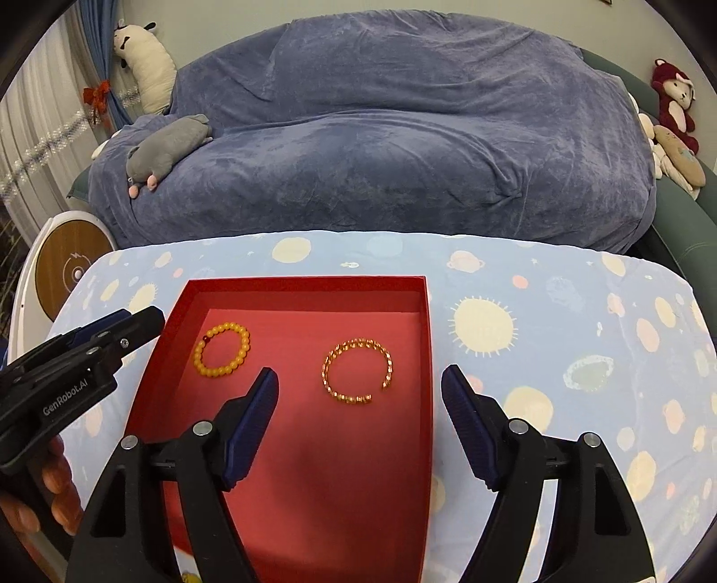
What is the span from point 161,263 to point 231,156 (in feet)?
1.924

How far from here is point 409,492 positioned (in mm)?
162

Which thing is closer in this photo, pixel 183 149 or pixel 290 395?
pixel 290 395

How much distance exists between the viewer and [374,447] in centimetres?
18.8

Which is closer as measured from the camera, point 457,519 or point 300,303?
point 457,519

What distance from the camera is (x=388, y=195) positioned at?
0.695m

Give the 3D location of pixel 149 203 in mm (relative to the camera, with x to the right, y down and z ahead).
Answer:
(-784, -367, 769)

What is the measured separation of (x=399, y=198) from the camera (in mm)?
697

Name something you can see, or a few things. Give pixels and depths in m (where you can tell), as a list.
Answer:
- red tray [309,284]: 0.243 m
- gold cuff bangle [357,370]
- yellow bead bracelet [222,351]

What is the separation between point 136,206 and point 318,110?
81.5 centimetres

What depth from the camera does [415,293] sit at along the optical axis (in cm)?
23.7

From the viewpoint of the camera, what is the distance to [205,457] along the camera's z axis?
6.1 centimetres

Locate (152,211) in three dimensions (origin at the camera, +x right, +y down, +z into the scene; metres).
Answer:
(-0.764, -0.337, 0.775)

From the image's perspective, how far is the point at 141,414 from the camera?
0.177 m

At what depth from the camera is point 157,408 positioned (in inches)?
7.78

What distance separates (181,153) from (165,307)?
0.912m

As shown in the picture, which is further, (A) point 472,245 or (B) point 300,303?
(A) point 472,245

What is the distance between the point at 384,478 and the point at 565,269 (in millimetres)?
306
